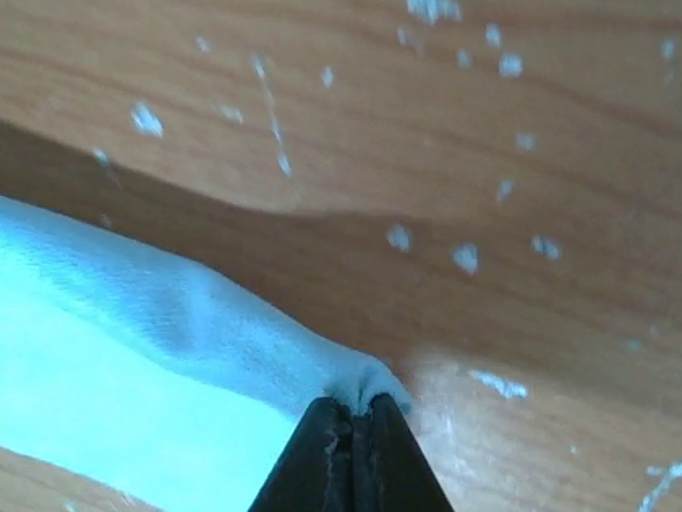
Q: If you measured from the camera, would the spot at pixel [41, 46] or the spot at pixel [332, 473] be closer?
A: the spot at pixel [332, 473]
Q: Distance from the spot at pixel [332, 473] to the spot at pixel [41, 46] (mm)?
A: around 97 mm
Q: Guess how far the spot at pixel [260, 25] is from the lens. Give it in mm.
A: around 109 mm
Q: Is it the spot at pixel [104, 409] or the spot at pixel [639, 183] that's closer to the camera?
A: the spot at pixel [639, 183]
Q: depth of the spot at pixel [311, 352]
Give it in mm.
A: around 105 mm
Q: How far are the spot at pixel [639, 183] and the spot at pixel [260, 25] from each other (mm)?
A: around 70 mm
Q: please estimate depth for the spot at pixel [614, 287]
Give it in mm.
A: around 109 mm
